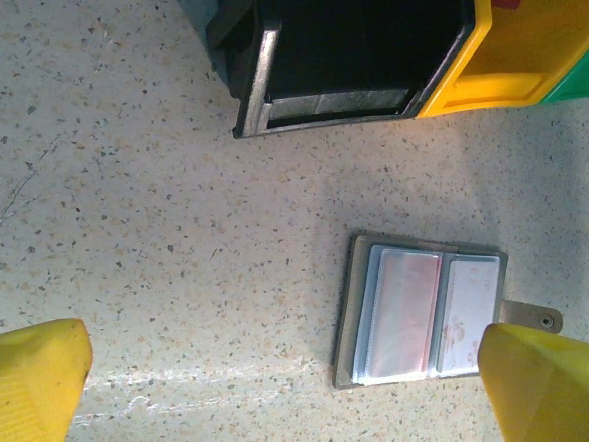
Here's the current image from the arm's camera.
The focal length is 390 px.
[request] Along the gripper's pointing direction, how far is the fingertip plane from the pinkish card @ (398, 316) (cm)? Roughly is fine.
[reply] approximately 14 centimetres
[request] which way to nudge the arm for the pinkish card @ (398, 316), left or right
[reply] right
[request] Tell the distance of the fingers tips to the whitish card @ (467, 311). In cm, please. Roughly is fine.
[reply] approximately 26 centimetres
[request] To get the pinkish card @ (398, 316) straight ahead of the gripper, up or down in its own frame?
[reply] down
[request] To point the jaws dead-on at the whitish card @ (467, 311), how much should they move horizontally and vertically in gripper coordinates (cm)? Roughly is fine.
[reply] 14 centimetres right, 14 centimetres down
